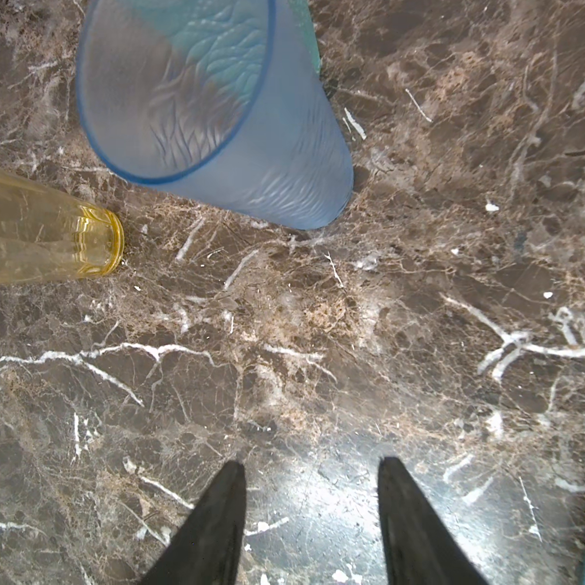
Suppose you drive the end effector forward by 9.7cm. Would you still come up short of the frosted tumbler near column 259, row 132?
nope
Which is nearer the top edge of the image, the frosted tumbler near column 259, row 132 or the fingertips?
the frosted tumbler near column 259, row 132
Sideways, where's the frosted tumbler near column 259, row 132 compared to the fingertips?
left: 0.7in
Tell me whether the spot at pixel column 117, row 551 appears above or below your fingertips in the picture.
below
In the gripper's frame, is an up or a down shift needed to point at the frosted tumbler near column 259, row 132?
up
